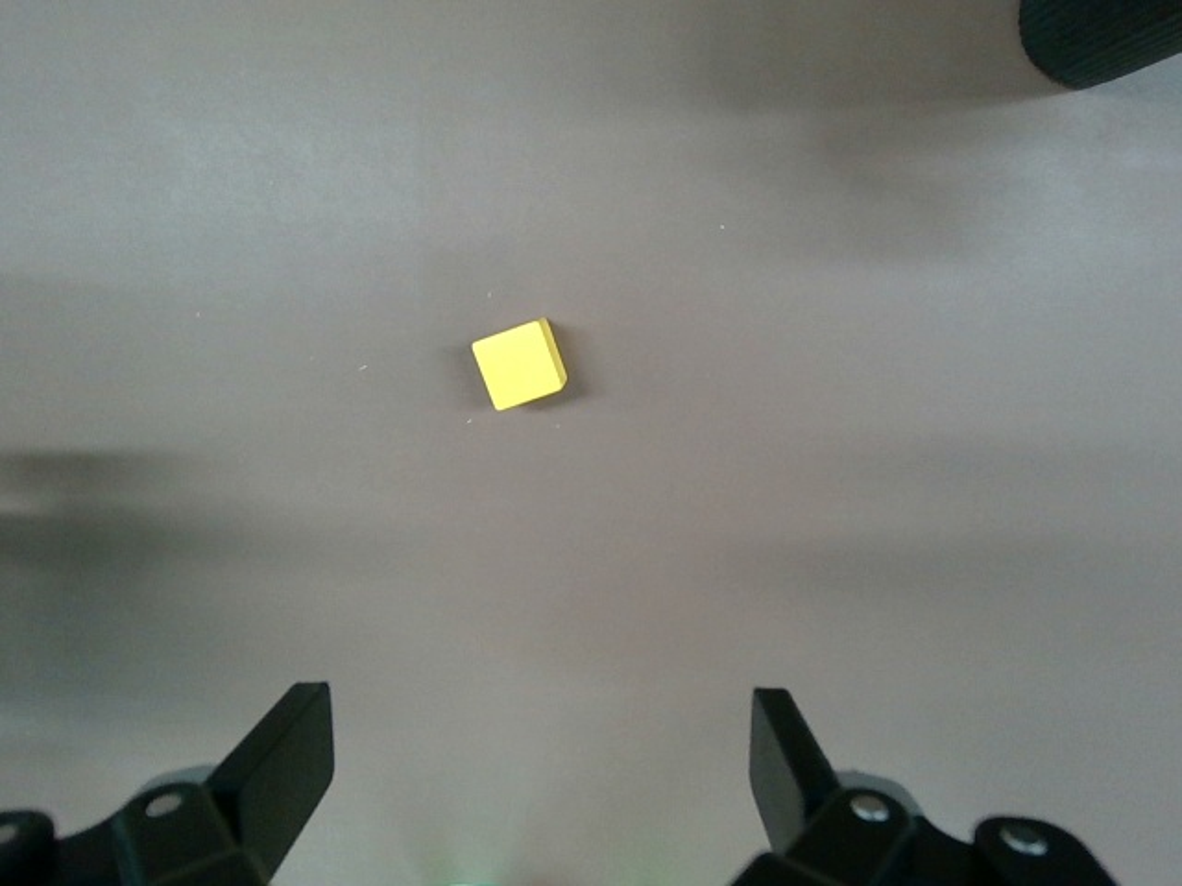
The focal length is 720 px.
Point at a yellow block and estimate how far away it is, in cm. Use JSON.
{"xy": [519, 360], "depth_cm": 47.8}
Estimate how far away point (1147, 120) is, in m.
0.465
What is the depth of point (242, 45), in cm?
48.7
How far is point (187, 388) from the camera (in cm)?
54.6
